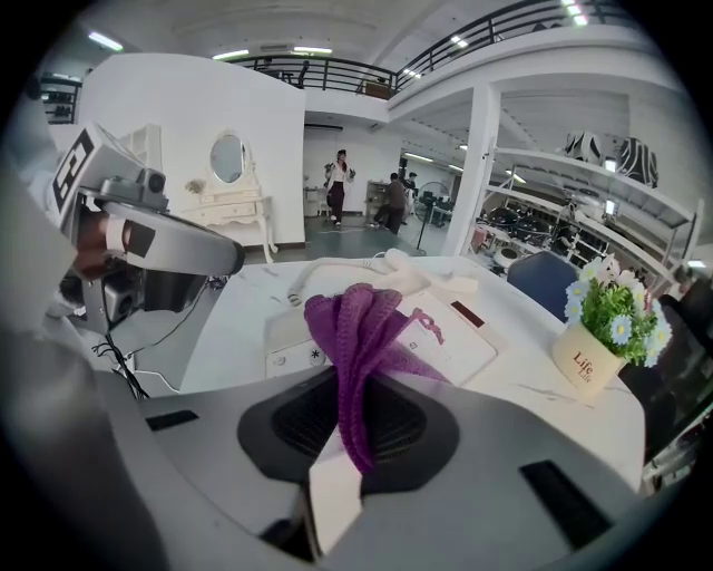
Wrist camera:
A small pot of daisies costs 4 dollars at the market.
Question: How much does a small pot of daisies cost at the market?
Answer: A small pot of daisies costs 4 dollars.

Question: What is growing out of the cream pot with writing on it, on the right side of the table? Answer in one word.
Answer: Flowers

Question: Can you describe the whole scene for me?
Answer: A gripper is holding a purple cloth over a white table in a large, bright indoor space, with another piece of robotic equipment on the left. A few people are in the background, along with a white vanity and metal shelving, and there is a railed upper level above.

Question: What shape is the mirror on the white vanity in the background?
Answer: The mirror is oval.

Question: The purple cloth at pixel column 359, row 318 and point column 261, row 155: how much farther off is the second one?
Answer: Point column 261, row 155 sits 149 cm further back.

